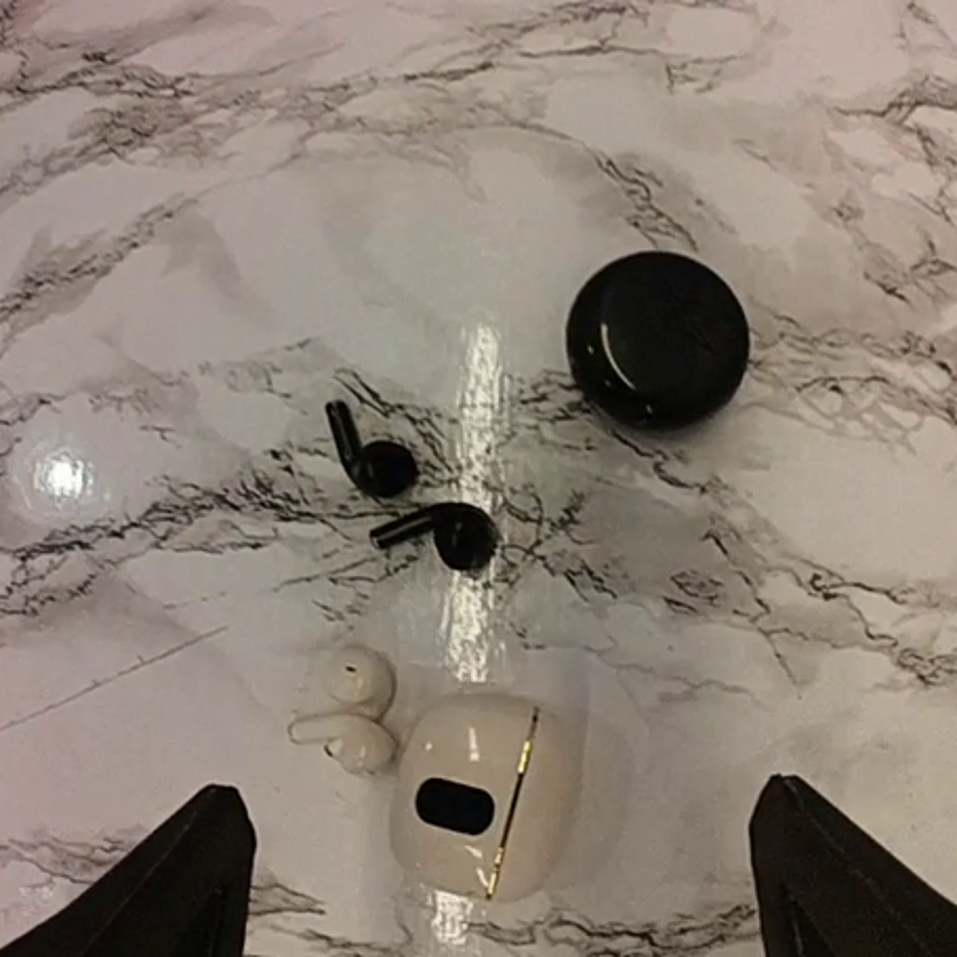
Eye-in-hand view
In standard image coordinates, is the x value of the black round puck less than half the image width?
no
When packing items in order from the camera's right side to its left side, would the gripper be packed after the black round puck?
yes
